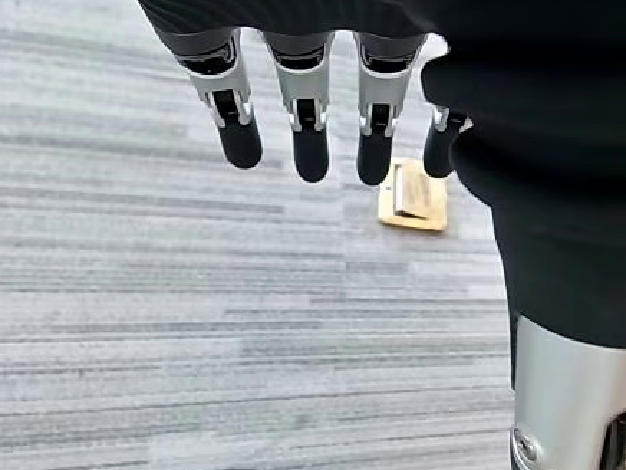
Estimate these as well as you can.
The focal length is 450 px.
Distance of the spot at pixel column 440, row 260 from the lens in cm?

roughly 67.5 cm

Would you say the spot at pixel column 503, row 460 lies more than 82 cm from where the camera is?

no

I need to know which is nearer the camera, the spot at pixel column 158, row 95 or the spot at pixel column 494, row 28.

the spot at pixel column 494, row 28

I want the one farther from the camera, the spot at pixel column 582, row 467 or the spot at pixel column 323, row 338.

the spot at pixel column 323, row 338

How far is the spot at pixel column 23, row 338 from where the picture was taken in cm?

roughly 53.1 cm

